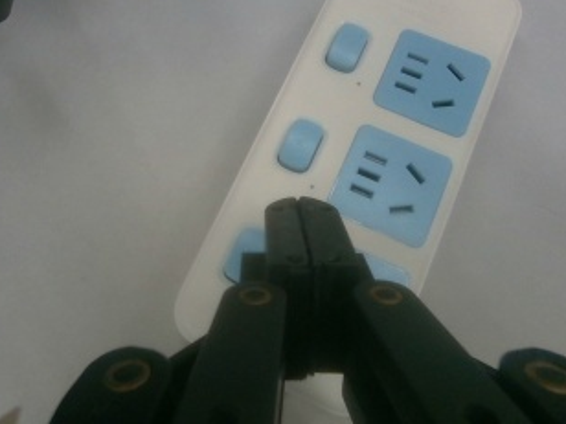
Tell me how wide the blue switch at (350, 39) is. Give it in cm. Around 1.1 centimetres across.
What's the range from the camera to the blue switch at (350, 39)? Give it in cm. 14.4 centimetres.
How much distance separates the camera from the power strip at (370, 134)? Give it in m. 0.138 metres.
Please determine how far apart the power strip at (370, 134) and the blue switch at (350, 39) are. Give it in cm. About 3.7 centimetres.
